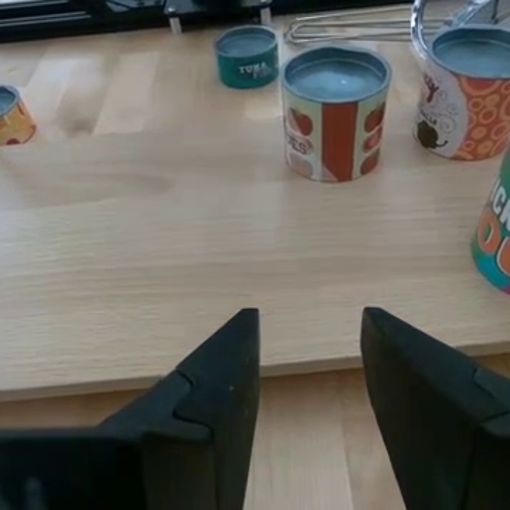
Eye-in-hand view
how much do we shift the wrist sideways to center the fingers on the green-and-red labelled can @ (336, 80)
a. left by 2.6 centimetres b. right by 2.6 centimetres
b.
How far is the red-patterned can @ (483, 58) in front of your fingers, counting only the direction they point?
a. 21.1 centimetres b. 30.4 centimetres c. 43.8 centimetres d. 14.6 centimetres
a.
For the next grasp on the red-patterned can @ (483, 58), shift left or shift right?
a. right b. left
a.
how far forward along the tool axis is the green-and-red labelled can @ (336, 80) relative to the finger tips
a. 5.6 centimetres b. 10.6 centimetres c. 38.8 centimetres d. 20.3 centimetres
d.
